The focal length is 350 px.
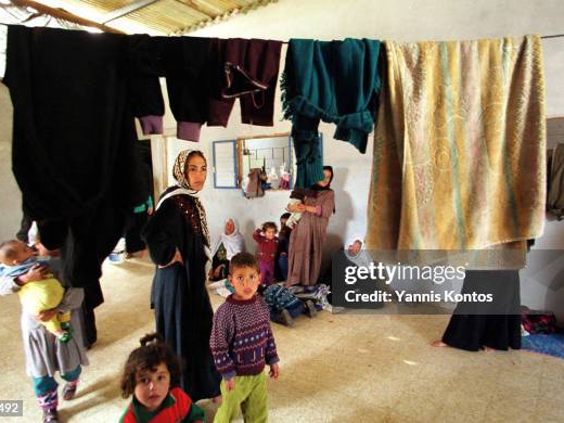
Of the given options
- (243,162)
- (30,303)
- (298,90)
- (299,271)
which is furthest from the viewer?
(243,162)

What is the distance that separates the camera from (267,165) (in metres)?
4.33

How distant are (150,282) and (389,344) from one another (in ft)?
9.74

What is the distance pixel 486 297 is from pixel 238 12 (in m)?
3.87

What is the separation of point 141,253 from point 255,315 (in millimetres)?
736

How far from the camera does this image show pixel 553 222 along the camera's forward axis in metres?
3.01

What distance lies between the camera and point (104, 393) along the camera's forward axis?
7.12 feet

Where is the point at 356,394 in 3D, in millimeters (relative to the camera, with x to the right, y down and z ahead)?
(462, 1143, 2177)

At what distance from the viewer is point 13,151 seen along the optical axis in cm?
84

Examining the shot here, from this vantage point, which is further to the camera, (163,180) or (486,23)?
(163,180)

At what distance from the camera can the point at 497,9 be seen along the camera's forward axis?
9.53 feet

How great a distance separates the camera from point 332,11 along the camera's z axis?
3.63 metres

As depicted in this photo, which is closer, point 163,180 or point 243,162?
point 243,162

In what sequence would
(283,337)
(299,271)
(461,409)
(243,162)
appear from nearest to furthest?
(461,409)
(283,337)
(299,271)
(243,162)

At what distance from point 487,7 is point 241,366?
3.37 m

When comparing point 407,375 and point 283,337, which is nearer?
point 407,375

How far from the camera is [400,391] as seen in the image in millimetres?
2215

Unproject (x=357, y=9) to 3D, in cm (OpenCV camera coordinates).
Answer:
(75, -204, 350)

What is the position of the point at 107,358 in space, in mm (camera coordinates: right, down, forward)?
(-1317, 1110, 2574)

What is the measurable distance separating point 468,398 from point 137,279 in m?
3.82

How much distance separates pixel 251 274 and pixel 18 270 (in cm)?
123

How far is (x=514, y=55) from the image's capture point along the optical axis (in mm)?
1079

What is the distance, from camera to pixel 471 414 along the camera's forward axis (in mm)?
2005
